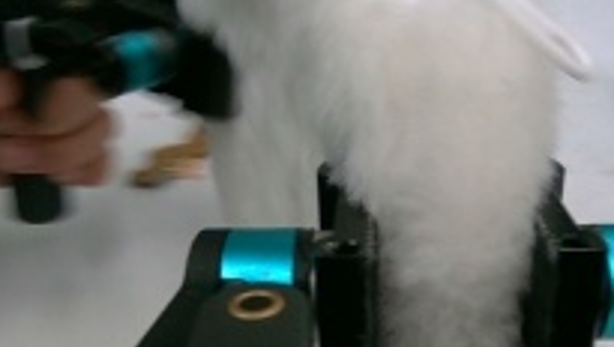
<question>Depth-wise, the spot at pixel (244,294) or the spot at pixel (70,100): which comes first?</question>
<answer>The spot at pixel (244,294) is nearer the lens.</answer>
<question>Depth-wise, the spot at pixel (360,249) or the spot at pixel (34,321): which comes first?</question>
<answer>The spot at pixel (360,249) is nearer the lens.</answer>
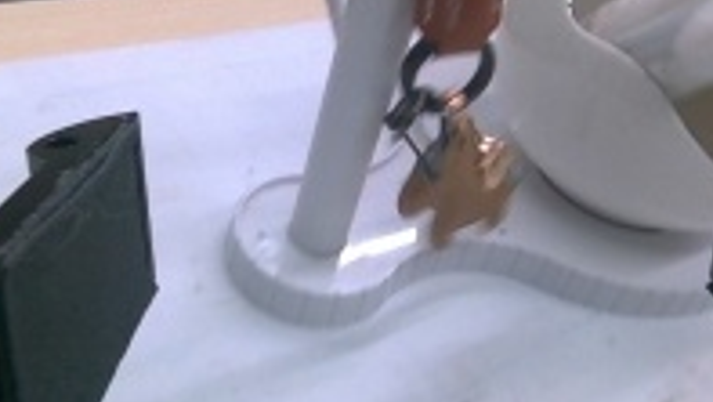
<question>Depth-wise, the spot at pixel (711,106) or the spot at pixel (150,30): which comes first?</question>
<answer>The spot at pixel (711,106) is nearer the lens.</answer>
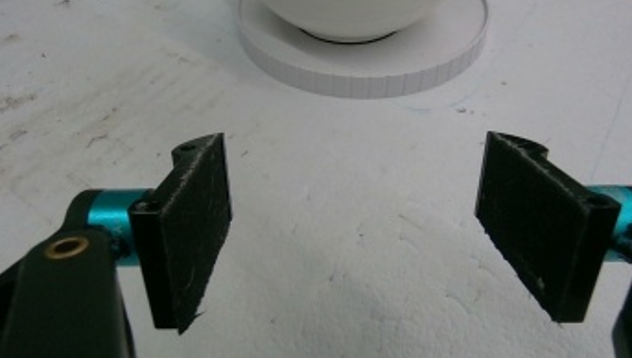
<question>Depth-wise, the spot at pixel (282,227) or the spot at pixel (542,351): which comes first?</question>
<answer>The spot at pixel (542,351) is nearer the lens.</answer>
